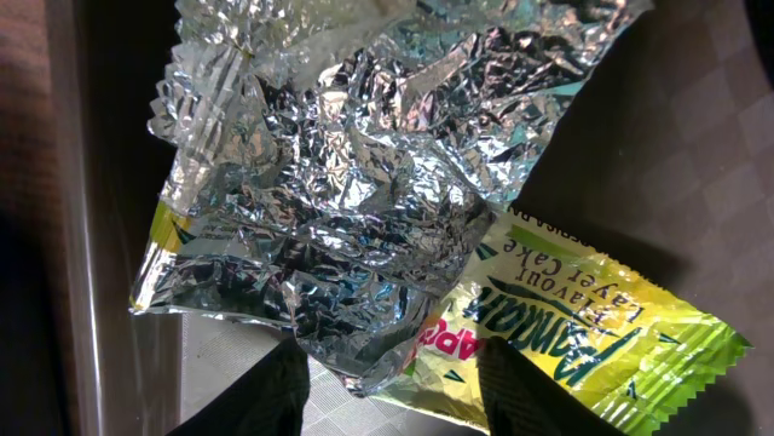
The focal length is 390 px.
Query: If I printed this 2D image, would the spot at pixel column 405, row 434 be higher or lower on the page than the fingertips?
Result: Lower.
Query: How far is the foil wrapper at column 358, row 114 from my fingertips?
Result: About 5.9 centimeters.
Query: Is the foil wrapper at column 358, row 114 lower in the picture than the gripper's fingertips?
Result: No.
